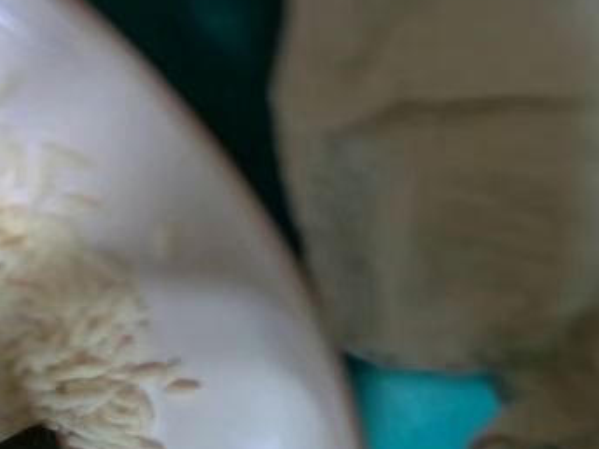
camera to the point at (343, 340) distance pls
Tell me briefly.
Depth: 64 millimetres.

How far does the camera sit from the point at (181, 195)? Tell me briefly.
Roughly 83 millimetres from the viewpoint.

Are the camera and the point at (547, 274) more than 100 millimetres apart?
No.

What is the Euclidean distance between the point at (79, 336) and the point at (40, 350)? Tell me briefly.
approx 6 millimetres

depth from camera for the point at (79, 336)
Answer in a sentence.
That's 91 millimetres.

